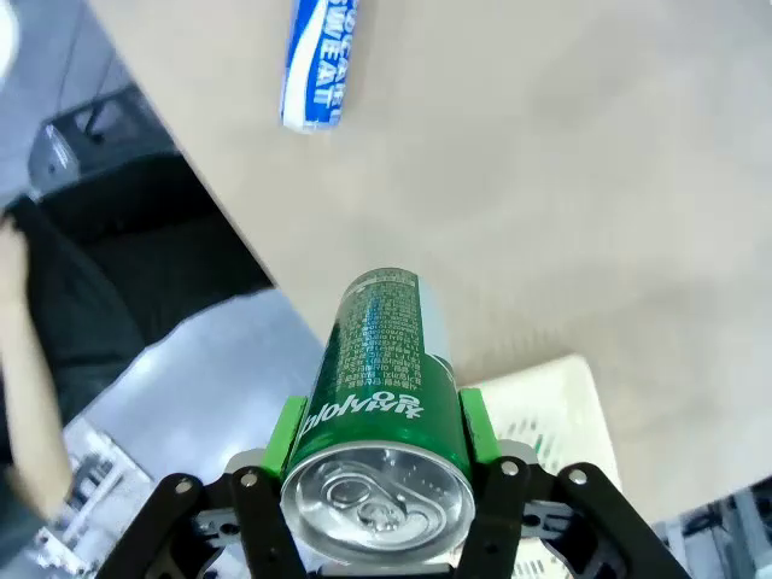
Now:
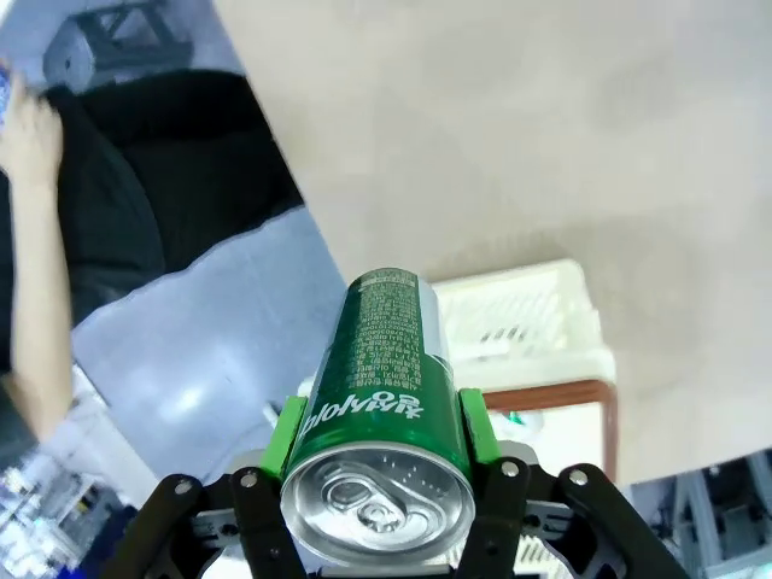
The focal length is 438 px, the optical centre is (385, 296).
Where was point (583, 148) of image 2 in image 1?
[574, 250]
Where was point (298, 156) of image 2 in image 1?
[295, 291]
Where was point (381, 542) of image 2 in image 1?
moved
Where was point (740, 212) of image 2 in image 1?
[738, 275]
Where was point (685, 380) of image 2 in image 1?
[699, 431]
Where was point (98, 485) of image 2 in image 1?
hidden
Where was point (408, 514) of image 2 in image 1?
moved
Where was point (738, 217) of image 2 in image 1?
[738, 280]
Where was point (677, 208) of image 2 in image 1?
[675, 286]
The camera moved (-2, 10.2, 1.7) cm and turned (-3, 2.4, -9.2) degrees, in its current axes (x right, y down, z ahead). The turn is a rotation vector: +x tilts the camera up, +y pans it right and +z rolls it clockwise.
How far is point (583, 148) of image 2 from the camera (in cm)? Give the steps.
In image 1: (574, 250)
Lens distortion: too large to triangulate
Depth by eye ≈ 36.2 cm
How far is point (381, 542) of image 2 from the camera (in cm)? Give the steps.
In image 1: it moved, so can't triangulate
Depth by eye ≈ 11.1 cm
